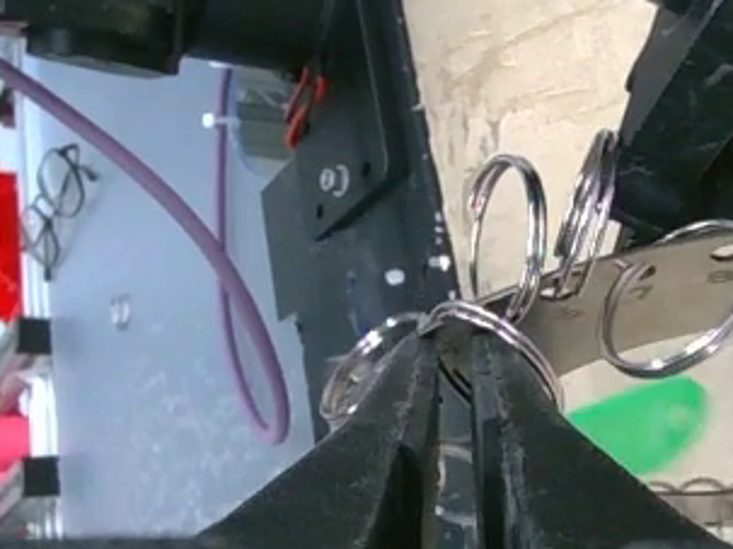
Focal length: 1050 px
Q1. What's the depth to point <557, 15> (mm)? Reply in plain English.
A1. Looks like 332 mm.

Q2. Distance, point <557, 15> to point <320, 497> (mm)? Reply in plain English.
A2. Estimated: 272 mm.

Q3. From the camera, how far is point <153, 349> (mm)? Reply in plain English.
A3. The camera is 630 mm from point <153, 349>.

Q4. In this image, which is closer: point <564, 465> or point <470, 42>? Reply in plain English.
A4. That's point <564, 465>.

Q5. quick check: point <320, 497> or point <468, 172> closer to cam? Reply in plain English.
A5. point <320, 497>

Q6. Is distance camera to point <146, 243> smaller than 1200 mm?
A6. Yes

